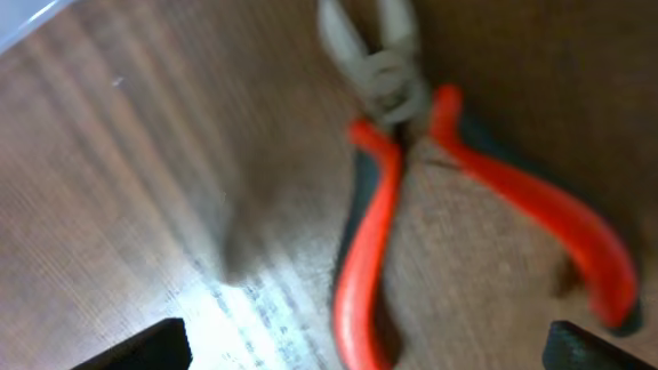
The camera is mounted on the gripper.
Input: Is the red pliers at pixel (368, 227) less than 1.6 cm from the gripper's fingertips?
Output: No
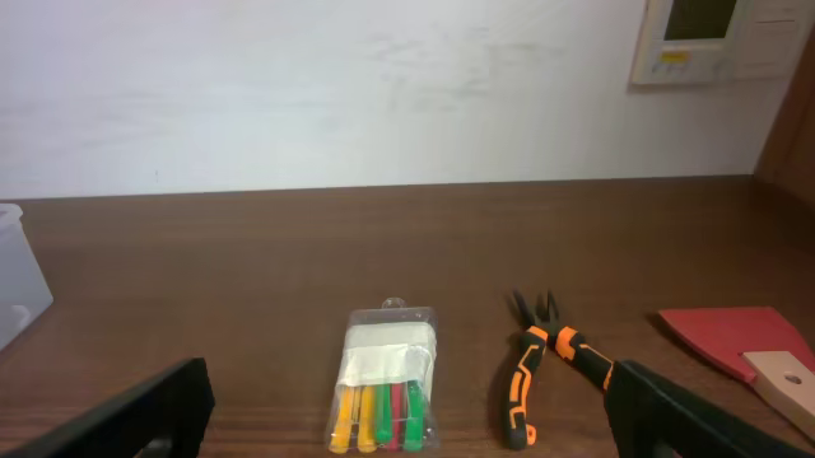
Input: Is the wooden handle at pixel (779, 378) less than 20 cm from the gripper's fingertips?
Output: No
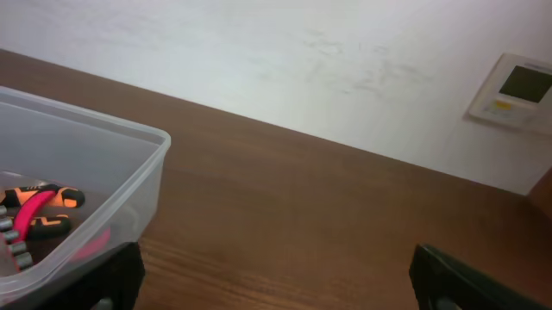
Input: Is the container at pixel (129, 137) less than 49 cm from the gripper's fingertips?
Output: Yes
